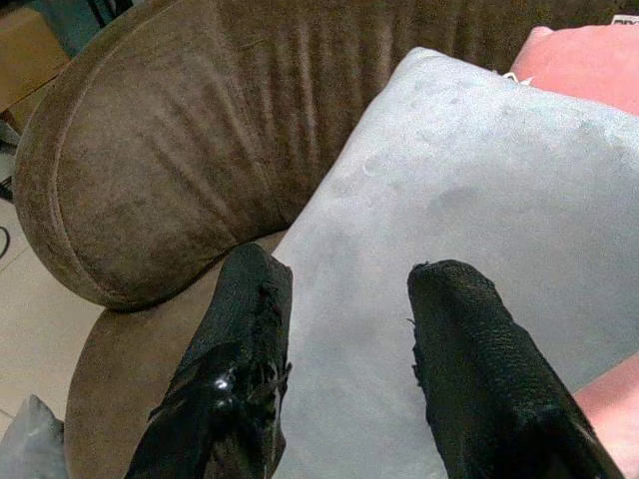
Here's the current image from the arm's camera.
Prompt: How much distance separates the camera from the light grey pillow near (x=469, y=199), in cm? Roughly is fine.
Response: 20cm

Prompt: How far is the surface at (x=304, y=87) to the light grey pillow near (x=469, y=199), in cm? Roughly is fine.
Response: 35cm

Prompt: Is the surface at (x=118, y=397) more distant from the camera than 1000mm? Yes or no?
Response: no

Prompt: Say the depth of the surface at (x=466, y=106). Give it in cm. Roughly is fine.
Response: 23cm

